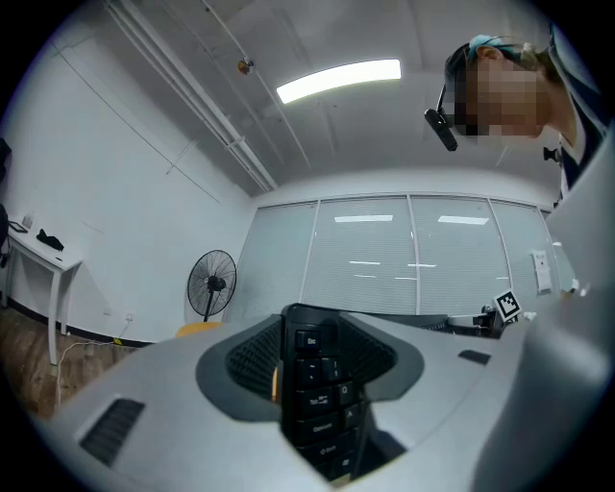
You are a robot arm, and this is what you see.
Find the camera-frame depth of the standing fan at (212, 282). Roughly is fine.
1.4 m
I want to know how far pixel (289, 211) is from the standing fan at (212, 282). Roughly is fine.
1.3 m
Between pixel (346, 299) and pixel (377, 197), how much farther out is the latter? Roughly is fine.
0.3 m
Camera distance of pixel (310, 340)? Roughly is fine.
0.1 m
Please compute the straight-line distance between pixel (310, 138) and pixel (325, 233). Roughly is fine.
1.7 m
